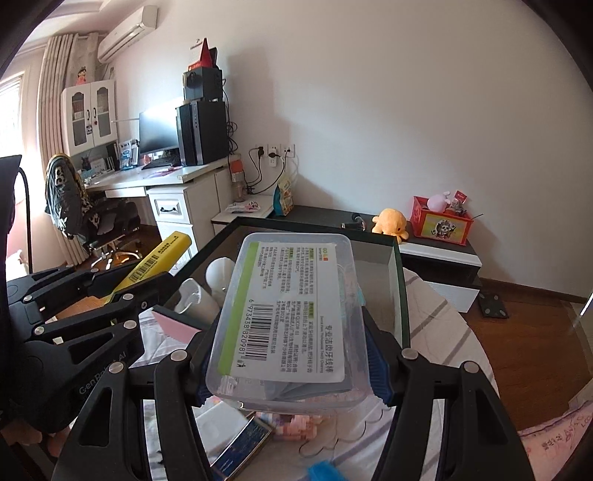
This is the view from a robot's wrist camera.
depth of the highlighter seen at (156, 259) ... 15.1 cm
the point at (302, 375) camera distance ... 7.0 cm
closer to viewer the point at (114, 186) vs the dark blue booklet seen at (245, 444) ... the dark blue booklet seen at (245, 444)
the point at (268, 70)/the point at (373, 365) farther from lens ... the point at (268, 70)
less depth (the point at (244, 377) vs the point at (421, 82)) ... the point at (244, 377)
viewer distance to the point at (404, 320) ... 20.8 cm
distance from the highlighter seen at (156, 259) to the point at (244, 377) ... 12.4 cm
